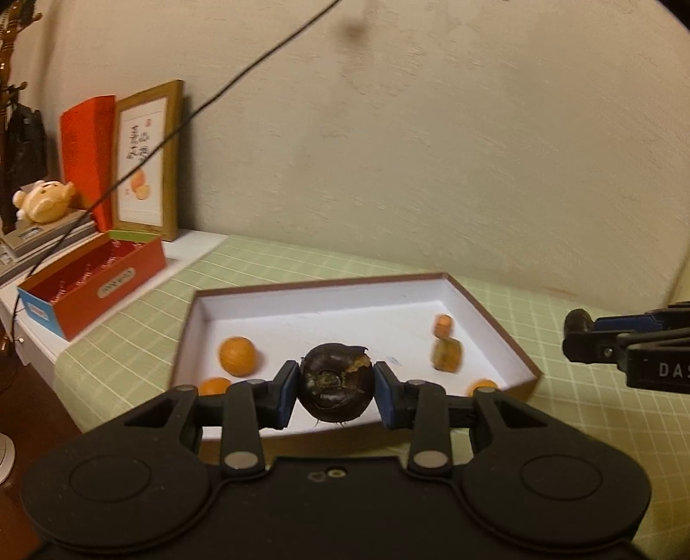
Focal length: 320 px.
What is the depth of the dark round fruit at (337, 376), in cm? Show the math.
Actual size ~ 3.5 cm
Edge pixels: (333, 422), (340, 343)
Apparent size = sqrt((340 - 333)**2 + (422 - 343)**2) = 79 px
Distance from the camera = focal length * actual size / apparent size = 320 * 3.5 / 79 = 14.2 cm
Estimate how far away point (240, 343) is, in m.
0.30
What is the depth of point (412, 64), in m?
0.39
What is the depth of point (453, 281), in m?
0.40
